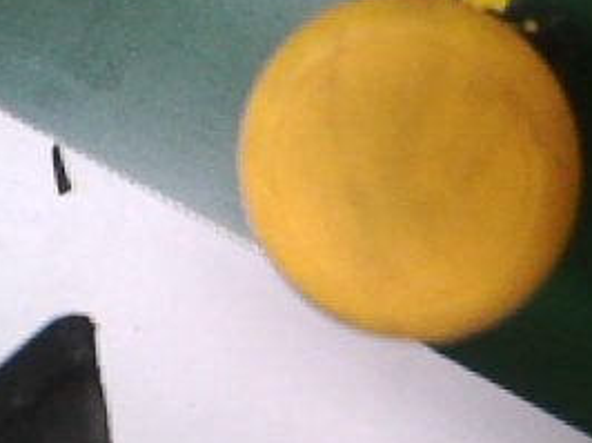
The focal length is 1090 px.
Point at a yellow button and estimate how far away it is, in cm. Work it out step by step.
Pixel: (412, 165)
Edges: (250, 96), (569, 233)
Size in the image = sqrt((569 - 250)^2 + (233 - 96)^2) = 347 px
Physical size: about 4.0 cm
Depth = focal length * physical size / size in the image = 1090 * 4.0 / 347 = 12.6 cm
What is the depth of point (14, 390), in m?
0.10
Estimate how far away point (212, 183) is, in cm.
20.2
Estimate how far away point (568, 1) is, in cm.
18.9
